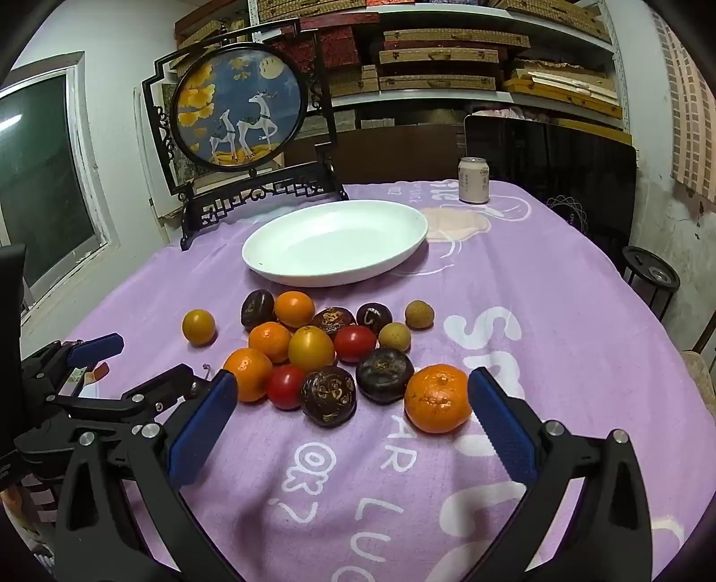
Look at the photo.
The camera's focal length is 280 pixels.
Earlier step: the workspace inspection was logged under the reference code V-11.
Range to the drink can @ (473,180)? approx. 47 centimeters
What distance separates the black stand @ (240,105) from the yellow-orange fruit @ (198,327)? approx. 49 centimeters
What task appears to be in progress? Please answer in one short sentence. The gripper appears to be about to pick up the produce, possibly to place it on the plate.
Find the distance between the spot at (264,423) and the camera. approx. 17 centimeters
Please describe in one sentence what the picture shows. A robotic gripper faces a cloth-covered table holding assorted round produce, an empty white plate, a can and a decorative framed disc with deer figures, with shelves of boxes behind.
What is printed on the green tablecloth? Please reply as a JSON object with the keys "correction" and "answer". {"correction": "The tablecloth is purple, not green.", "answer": "White lettering and drawings are printed on it."}
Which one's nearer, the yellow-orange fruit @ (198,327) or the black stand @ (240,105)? the yellow-orange fruit
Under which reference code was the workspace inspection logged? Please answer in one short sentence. The workspace inspection was logged under the reference code V-11.
